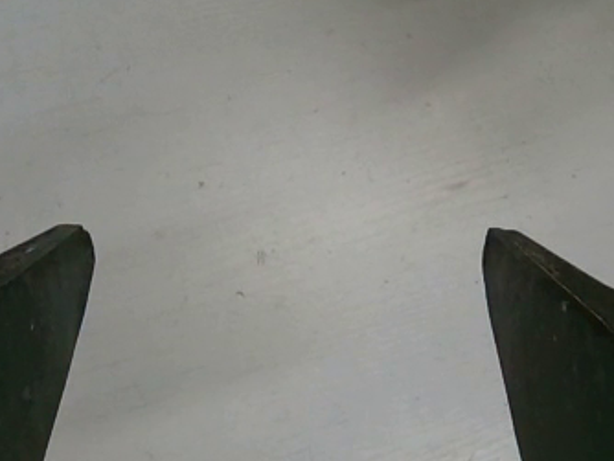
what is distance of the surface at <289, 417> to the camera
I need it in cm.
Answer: Approx. 33.1 cm
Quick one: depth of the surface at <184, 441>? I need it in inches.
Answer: Approx. 12.8 in
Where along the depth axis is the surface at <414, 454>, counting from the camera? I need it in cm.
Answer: Approx. 33.3 cm
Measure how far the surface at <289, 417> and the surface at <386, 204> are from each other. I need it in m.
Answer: Approx. 0.109 m
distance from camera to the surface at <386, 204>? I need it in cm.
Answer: Approx. 35.2 cm
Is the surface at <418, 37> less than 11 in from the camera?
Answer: No
